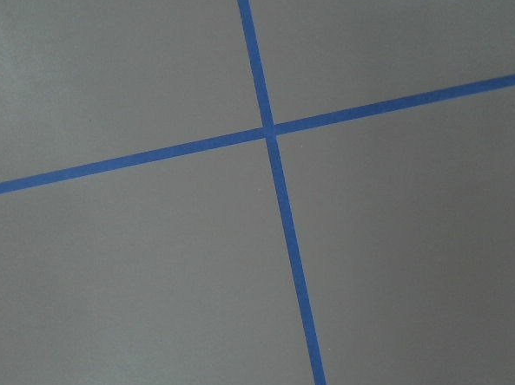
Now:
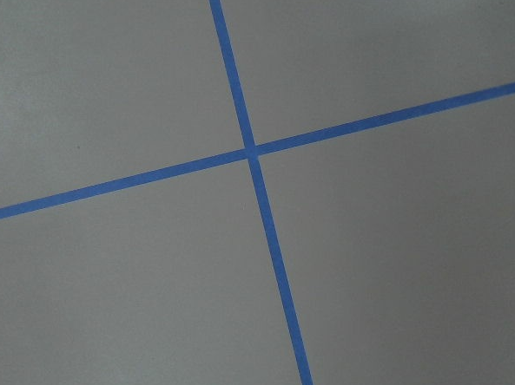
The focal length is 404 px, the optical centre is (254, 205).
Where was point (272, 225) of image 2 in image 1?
[288, 208]
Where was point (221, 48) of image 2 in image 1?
[242, 21]
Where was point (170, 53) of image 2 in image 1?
[188, 24]
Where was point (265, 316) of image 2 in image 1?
[277, 301]
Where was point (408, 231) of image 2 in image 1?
[429, 219]
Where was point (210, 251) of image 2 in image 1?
[223, 232]
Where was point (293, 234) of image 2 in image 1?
[309, 218]
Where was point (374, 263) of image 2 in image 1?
[392, 250]
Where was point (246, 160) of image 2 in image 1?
[263, 140]
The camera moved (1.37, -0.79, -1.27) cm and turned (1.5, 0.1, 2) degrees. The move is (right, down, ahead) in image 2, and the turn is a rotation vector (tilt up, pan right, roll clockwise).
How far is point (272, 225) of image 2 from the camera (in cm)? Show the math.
Same point in image 1: (288, 208)
Lens distortion: small
Corrected for the turn = (288, 208) rotated by (-1.5, -0.1, -2) degrees = (288, 217)
Parallax in x = 288 - 272 = 16 px
Pixels from centre = 288 - 254 = 34 px
Depth = (focal length * move right - pixels from centre * move ahead) / parallax = (404 * 1.37 - 34 * (-1.27)) / 16 = (553.48 - (-43.18)) / 16 = 596.66 / 16 = 37.3 cm
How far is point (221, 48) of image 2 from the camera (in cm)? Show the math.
Same point in image 1: (242, 21)
Lens distortion: small
Corrected for the turn = (242, 21) rotated by (-1.5, -0.1, -2) degrees = (235, 34)
Parallax in x = 235 - 221 = 14 px
Pixels from centre = 235 - 254 = -19 px
Depth = (focal length * move right - pixels from centre * move ahead) / parallax = (404 * 1.37 - (-19) * (-1.27)) / 14 = (553.48 - 24.13) / 14 = 529.35 / 14 = 37.8 cm
